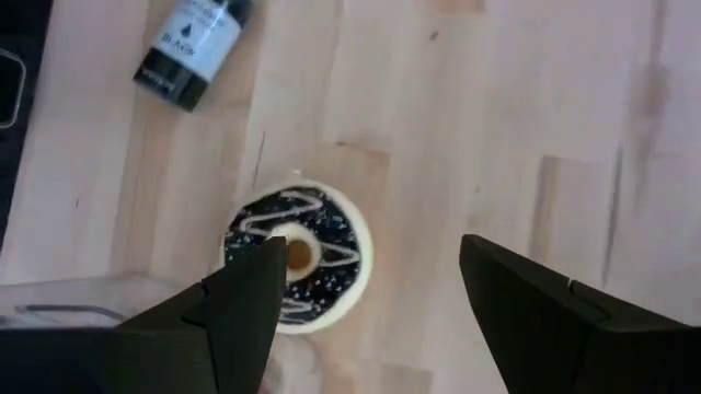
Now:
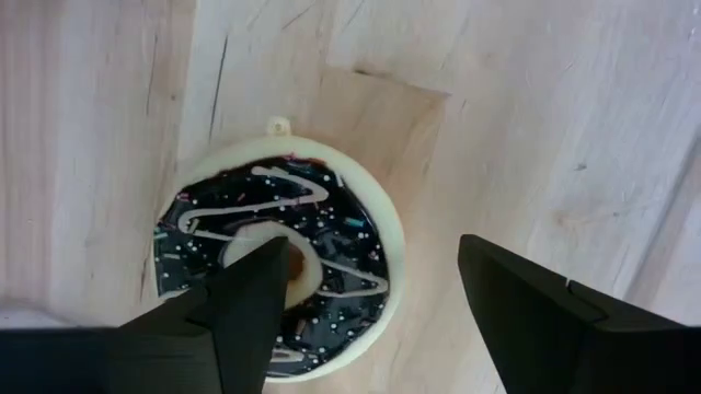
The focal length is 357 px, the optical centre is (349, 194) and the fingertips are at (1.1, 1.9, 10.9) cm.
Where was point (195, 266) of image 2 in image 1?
[248, 251]
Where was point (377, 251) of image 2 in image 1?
[351, 235]
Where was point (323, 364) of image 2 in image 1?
[324, 312]
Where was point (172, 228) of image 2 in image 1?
[236, 228]
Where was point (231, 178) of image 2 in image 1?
[270, 199]
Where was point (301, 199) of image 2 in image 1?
[308, 207]
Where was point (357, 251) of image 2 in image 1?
[340, 235]
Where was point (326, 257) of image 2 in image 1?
[323, 240]
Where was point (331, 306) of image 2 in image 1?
[327, 272]
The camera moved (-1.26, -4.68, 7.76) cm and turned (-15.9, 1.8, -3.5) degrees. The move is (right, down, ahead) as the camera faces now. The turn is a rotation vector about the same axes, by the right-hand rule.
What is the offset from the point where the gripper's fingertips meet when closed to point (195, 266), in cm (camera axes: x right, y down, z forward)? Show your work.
In image 1: (248, 251)
Lens distortion: small
Without the rotation = (248, 251) rotated by (15.9, -1.8, 3.5) degrees = (236, 145)
Shift in y = 145 − 266 = -121 px
Pixels from centre = 145 − 194 = -49 px
Depth = (focal length × move down − pixels from centre × move ahead) / shift = (357 × (-4.68) − (-49) × 7.76) / (-121) = (-1670.76 − (-380.24)) / (-121) = -1290.52 / (-121) = 10.7 cm
Right of the camera = (x − centre x) × depth / focal length = (195 − 349) × 10.7 / 357 = -4.6 cm
Down from the camera = (y − centre y) × depth / focal length = (266 − 194) × 10.7 / 357 = 2.2 cm
Offset = (right, down, depth) − fingertips = (-4.6, 2.2, 10.7) − (1.1, 1.9, 10.9) = (-5.7, 0.3, -0.2) cm
Is that point where the fingertips would close? no
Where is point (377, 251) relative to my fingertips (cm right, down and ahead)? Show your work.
In image 1: (351, 235)
Lens distortion: small
Without the rotation = (351, 235) rotated by (15.9, -1.8, 3.5) degrees = (340, 135)
Shift in y = 135 − 251 = -116 px
Pixels from centre = 135 − 194 = -59 px
Depth = (focal length × move down − pixels from centre × move ahead) / shift = (357 × (-4.68) − (-59) × 7.76) / (-116) = (-1670.76 − (-457.84)) / (-116) = -1212.92 / (-116) = 10.5 cm
Right of the camera = (x − centre x) × depth / focal length = (377 − 349) × 10.5 / 357 = 0.8 cm
Down from the camera = (y − centre y) × depth / focal length = (251 − 194) × 10.5 / 357 = 1.7 cm
Offset = (right, down, depth) − fingertips = (0.8, 1.7, 10.5) − (1.1, 1.9, 10.9) = (-0.3, -0.2, -0.4) cm
Is that point where the fingertips would close? yes
